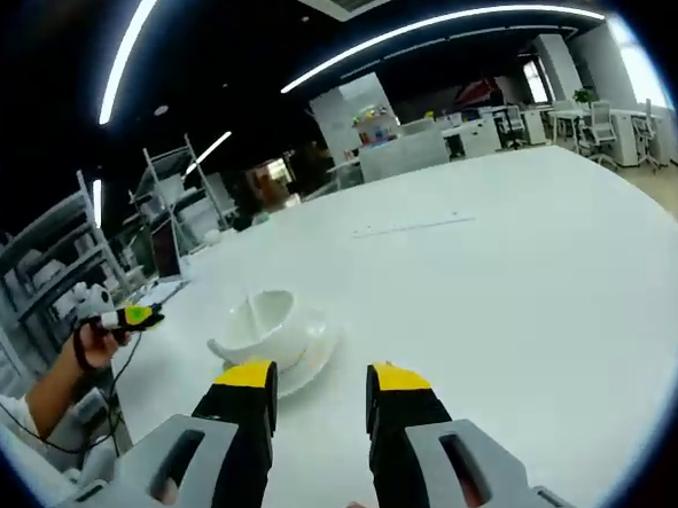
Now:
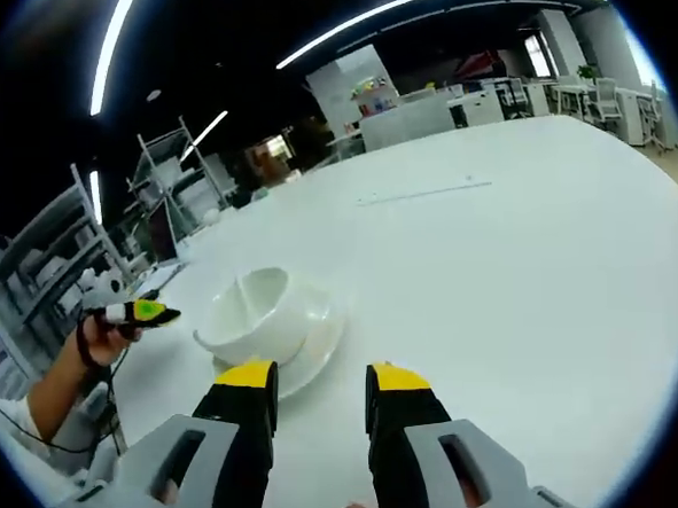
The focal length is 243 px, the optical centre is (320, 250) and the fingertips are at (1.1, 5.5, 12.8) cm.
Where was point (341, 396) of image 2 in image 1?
[331, 400]
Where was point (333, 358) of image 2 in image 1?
[325, 368]
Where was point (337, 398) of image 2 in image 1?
[328, 402]
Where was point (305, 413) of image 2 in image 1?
[300, 414]
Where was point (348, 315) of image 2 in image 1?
[342, 334]
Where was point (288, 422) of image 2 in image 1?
[285, 421]
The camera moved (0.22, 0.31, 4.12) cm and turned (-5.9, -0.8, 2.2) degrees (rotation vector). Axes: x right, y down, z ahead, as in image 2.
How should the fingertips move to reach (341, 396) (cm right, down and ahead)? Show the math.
Match in image 1: (331, 400)
Lens distortion: too large to triangulate
Depth by eye ≈ 16.2 cm
Right of the camera ≈ 1.6 cm
Down from the camera ≈ 11.2 cm
From the fingertips = (right, down, depth) - fingertips = (1.6, 11.2, 16.2) - (1.1, 5.5, 12.8) = (0.5, 5.7, 3.4) cm
If I closed now, would that point be between the fingertips? no
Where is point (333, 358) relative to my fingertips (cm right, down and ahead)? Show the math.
Match in image 1: (325, 368)
Lens distortion: too large to triangulate
Depth by eye ≈ 19.8 cm
Right of the camera ≈ 1.1 cm
Down from the camera ≈ 9.5 cm
From the fingertips = (right, down, depth) - fingertips = (1.1, 9.5, 19.8) - (1.1, 5.5, 12.8) = (0.0, 4.0, 7.0) cm
If I closed now, would that point be between the fingertips? no
